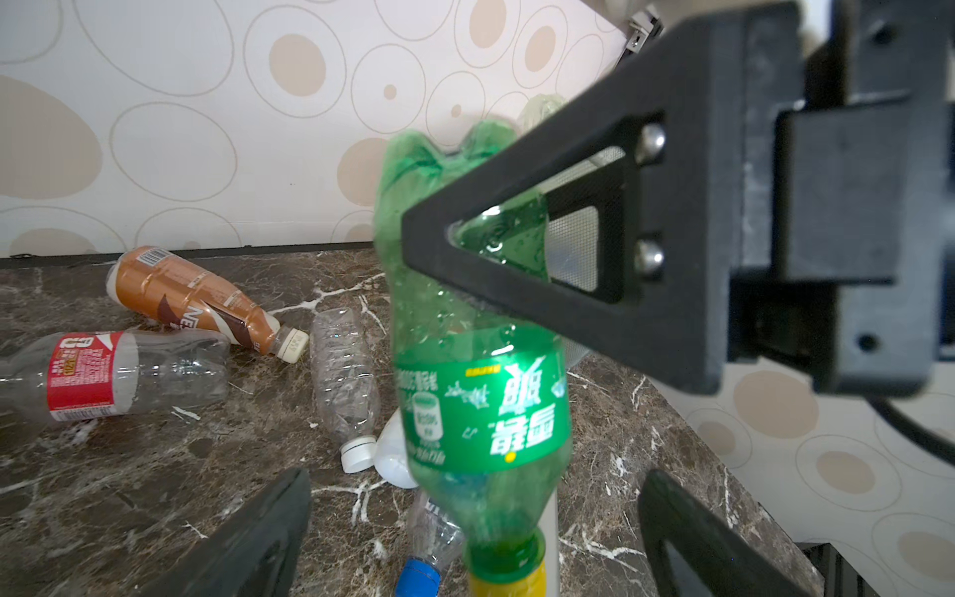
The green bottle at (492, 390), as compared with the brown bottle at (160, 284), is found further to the right in the image.
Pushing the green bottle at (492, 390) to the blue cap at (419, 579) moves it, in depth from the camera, farther
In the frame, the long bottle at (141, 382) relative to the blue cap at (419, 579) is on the left.
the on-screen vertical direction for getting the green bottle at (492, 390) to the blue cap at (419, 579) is down
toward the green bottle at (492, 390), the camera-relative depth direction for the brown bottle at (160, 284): closer
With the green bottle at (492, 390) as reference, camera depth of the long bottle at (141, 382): farther.
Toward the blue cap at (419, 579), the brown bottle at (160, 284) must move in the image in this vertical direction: down.
